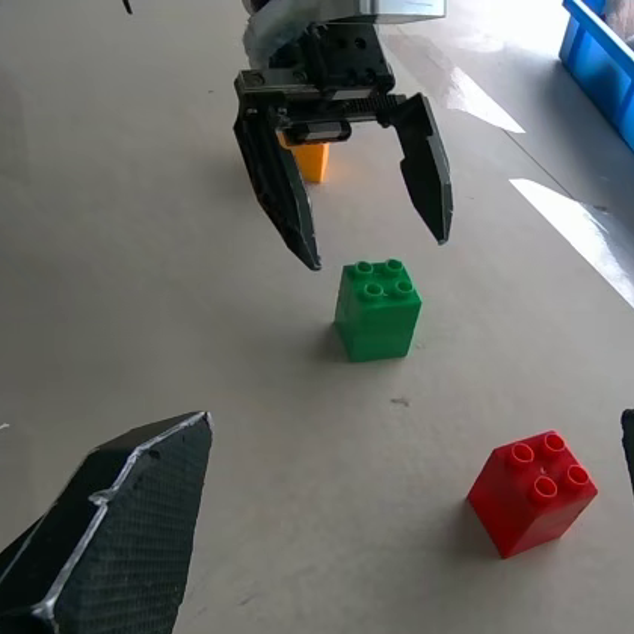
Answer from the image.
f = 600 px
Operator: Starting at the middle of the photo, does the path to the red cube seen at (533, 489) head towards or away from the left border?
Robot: Away from
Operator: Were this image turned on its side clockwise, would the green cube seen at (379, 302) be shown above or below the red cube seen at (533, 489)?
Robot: Above
